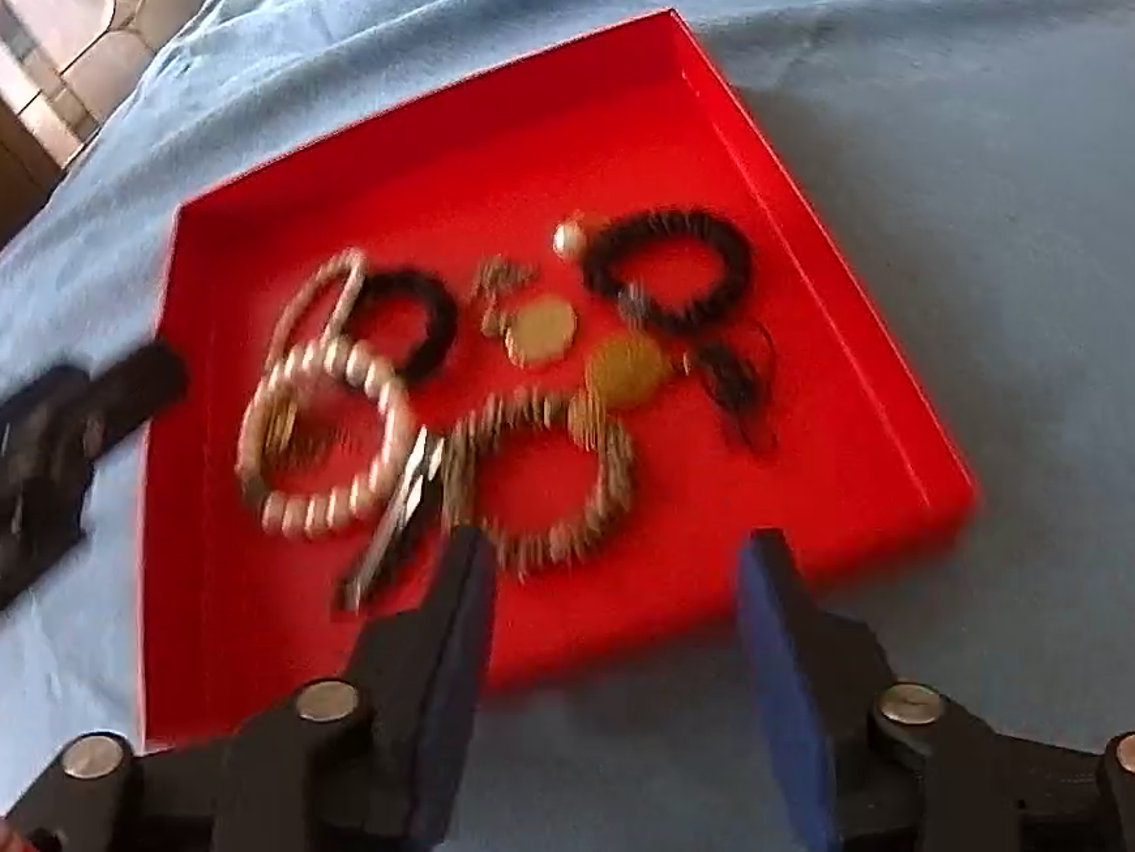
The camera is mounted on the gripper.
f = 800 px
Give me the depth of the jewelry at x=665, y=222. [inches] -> Close to 11.0 inches.
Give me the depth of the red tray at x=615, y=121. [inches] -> Close to 12.8 inches.
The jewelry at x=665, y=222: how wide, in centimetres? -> About 5.7 centimetres, judging by the image.
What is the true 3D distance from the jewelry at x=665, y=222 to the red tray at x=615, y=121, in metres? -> Approximately 0.071 metres.
